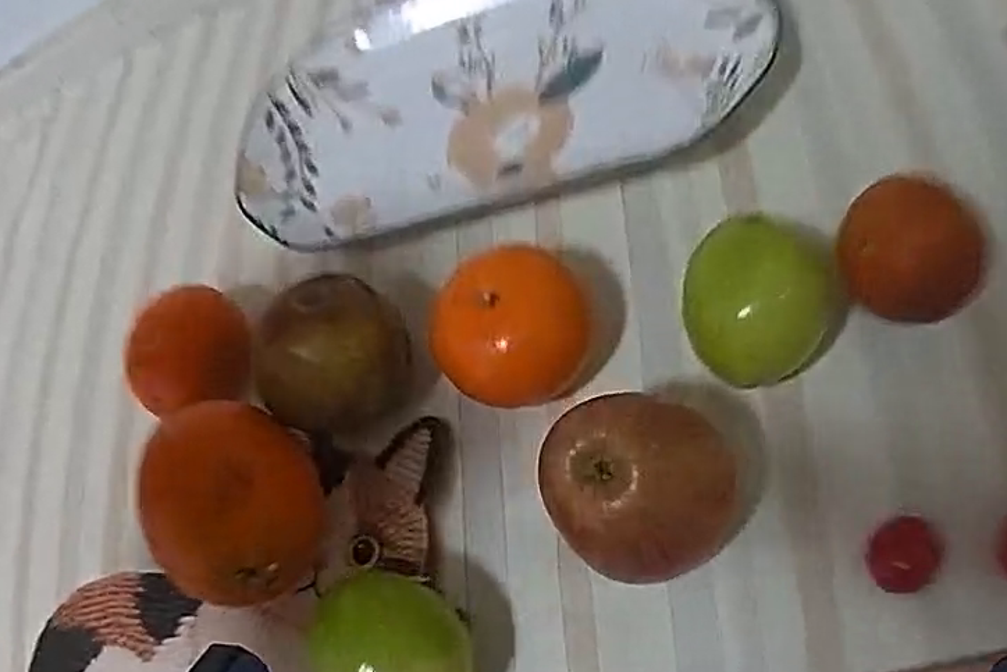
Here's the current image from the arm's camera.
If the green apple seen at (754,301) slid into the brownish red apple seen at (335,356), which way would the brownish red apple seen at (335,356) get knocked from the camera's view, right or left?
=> left
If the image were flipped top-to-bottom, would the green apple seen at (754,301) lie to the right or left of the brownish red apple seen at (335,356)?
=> right
